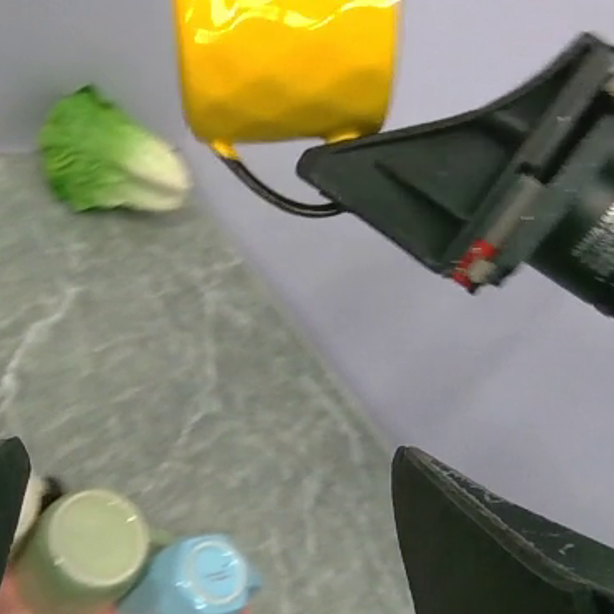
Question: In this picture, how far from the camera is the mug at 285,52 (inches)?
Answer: 9.5

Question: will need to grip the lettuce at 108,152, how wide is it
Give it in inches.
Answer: 6.7

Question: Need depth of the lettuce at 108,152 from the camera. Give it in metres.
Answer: 0.733

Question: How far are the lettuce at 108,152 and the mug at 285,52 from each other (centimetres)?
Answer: 53.3

